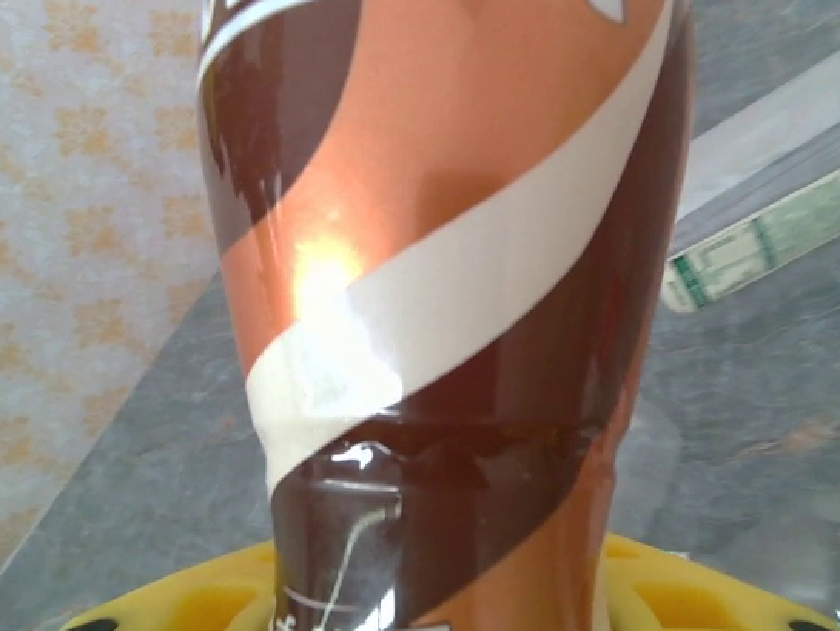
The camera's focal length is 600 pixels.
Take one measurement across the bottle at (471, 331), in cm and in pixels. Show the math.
Physical span ~ 4.5 cm
Opposite edges: (235, 331), (646, 331)
Apparent span = 646 - 235 = 411 px
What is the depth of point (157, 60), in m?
0.62
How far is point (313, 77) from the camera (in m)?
0.06
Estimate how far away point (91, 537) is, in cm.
46.3
